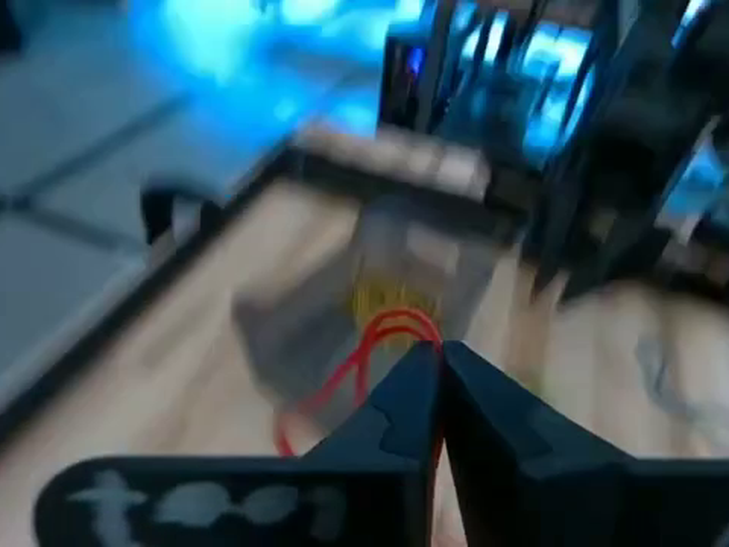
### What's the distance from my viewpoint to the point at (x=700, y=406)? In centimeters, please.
Approx. 42.1cm.

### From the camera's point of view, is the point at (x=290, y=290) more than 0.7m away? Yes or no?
No.

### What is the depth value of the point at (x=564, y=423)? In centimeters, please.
Approx. 6.7cm.

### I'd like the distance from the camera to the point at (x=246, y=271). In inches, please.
Approx. 19.9in.

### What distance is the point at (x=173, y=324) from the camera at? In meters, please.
Approx. 0.449m.

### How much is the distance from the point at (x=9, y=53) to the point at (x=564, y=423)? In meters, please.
Approx. 3.529m.

